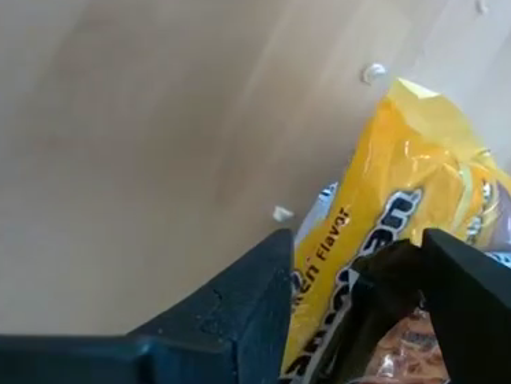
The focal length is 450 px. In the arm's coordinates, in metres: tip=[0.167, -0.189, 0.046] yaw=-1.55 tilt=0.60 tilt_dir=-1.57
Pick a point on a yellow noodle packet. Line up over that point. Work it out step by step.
Yellow noodle packet: at (400, 213)
Spot straight below the gripper: (355, 245)
Gap right in the picture ~ 0.008 m
Gap up in the picture ~ 0.008 m
Picture right, in the arm's axes = (cos(yaw), sin(yaw)) = (cos(-1.55), sin(-1.55)) = (0.021, -1.000)
Picture up, in the arm's axes = (-sin(yaw), cos(yaw)) = (1.000, 0.021)
Move = gap right * picture right + gap up * picture up = 0.008 * (0.021, -1.000) + 0.008 * (1.000, 0.021) = (0.008, -0.008) m
Target = tip + move = (0.167, -0.189) + (0.008, -0.008) = (0.175, -0.197) m
Length of the move = sqrt(0.008**2 + (-0.008)**2) = 0.011 m
Lined up already (within 0.02 m)? 0.011 < 0.02, so yes
